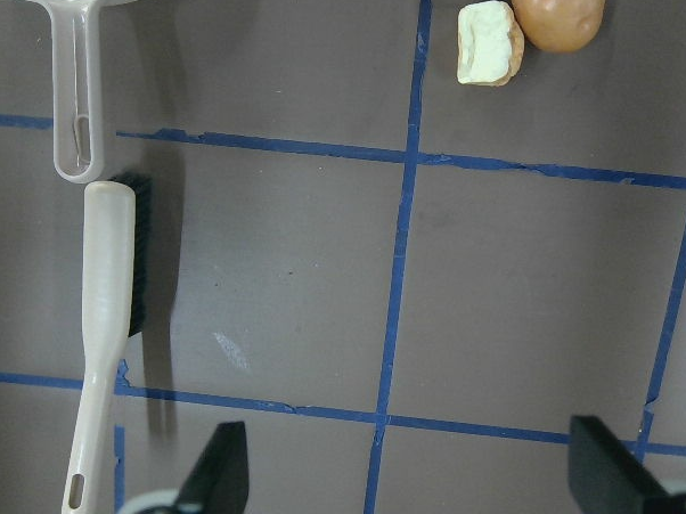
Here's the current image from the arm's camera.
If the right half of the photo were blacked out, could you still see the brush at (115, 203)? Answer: Yes
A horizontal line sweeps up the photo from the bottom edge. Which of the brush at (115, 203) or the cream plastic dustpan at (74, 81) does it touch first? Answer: The brush
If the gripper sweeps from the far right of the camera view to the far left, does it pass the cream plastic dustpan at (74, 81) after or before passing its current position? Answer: After
